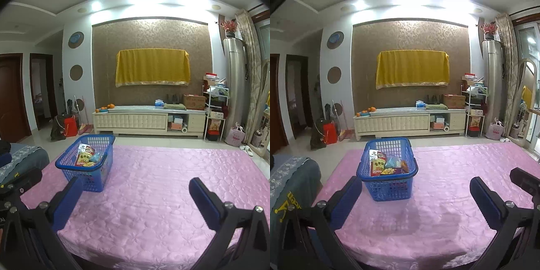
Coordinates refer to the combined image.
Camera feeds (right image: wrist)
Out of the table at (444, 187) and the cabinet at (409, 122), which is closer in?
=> the table
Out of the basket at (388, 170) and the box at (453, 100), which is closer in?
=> the basket
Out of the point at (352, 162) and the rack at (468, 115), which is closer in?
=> the point at (352, 162)
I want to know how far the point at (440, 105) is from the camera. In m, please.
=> approximately 1.829 metres
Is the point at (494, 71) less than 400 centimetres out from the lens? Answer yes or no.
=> yes
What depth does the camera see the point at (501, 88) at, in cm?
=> approximately 155.9 centimetres
